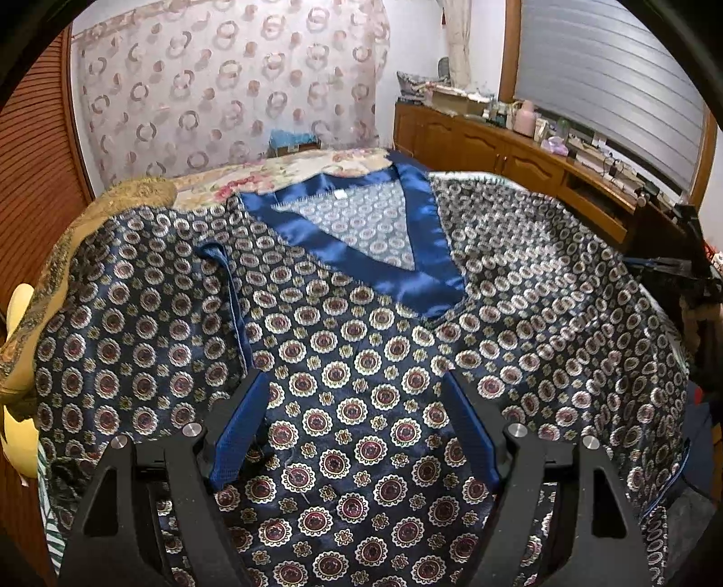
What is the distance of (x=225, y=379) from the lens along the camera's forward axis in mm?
147

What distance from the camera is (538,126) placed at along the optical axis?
110.6cm

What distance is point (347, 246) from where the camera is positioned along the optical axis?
0.239m

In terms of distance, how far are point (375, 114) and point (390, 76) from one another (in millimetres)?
371

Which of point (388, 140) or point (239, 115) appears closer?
point (239, 115)

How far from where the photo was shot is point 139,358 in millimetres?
129

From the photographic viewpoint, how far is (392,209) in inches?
11.64

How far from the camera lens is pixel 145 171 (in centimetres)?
139.2

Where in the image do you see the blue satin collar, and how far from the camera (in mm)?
(353, 253), 233 mm

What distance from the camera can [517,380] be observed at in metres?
0.153

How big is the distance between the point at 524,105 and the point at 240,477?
6.560 ft

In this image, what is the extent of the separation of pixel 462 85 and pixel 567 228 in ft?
6.565

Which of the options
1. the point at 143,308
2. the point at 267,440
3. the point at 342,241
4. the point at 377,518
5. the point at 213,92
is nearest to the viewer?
the point at 377,518

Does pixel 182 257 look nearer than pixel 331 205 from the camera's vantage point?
Yes

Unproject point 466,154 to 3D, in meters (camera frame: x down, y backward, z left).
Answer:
(-0.917, -1.440, -0.686)

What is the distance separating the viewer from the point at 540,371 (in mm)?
157

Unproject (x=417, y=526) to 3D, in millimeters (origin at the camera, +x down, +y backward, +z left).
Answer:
(104, -98, -29)

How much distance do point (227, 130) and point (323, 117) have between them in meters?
0.699
